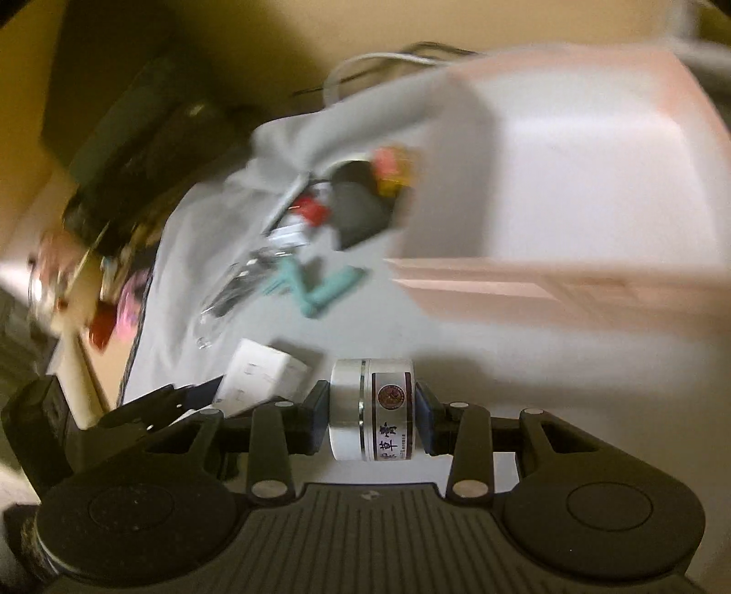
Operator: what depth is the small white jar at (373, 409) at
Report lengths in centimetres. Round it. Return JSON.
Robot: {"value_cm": 12}
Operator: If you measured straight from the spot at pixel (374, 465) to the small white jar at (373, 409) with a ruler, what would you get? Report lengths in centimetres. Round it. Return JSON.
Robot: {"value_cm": 9}
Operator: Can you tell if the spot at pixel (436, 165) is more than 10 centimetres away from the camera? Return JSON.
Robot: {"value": true}
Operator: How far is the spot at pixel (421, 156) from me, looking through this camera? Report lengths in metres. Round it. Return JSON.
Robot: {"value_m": 0.20}
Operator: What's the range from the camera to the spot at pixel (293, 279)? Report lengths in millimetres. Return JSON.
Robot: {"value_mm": 286}
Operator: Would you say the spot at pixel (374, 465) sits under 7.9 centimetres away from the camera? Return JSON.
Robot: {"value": false}
